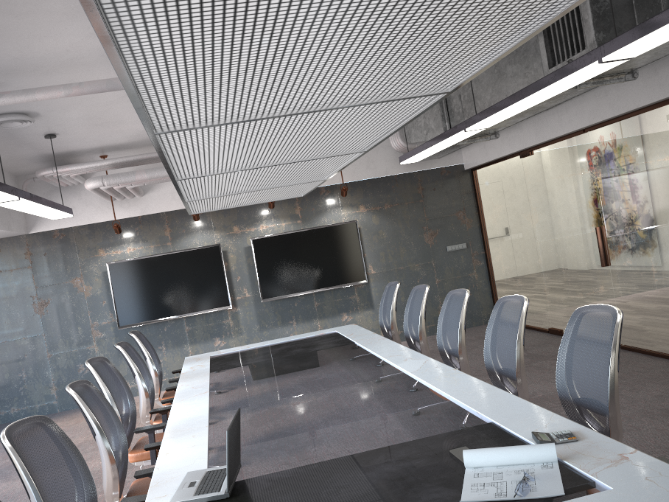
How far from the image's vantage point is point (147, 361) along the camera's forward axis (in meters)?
6.38

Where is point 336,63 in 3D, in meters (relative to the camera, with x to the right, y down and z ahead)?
(0.01, -0.63, 2.22)

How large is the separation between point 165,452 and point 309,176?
298 cm

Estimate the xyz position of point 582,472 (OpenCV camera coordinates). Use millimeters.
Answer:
(895, 799, 2365)

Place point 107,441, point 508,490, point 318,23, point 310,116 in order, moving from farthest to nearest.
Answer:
point 107,441, point 310,116, point 508,490, point 318,23

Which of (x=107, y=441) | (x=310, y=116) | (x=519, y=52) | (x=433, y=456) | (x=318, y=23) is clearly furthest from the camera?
(x=519, y=52)

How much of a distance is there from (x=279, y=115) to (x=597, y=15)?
9.28 feet

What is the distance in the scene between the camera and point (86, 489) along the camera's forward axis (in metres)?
3.06

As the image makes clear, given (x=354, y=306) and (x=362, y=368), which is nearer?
(x=362, y=368)

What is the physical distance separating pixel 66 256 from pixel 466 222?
19.6ft

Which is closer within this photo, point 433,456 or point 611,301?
point 433,456

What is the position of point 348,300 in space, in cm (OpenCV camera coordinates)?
(20, 75, 988)

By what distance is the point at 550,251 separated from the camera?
27.4ft

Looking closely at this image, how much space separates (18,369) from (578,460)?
847cm

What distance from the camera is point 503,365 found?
419 cm

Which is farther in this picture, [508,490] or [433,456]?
[433,456]

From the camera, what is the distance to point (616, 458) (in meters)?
2.42

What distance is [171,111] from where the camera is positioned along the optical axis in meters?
2.48

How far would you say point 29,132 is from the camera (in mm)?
6673

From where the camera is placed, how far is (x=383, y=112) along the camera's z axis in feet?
10.8

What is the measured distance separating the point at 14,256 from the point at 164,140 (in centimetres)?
706

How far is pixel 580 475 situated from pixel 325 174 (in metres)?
3.94

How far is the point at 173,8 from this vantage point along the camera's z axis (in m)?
1.50
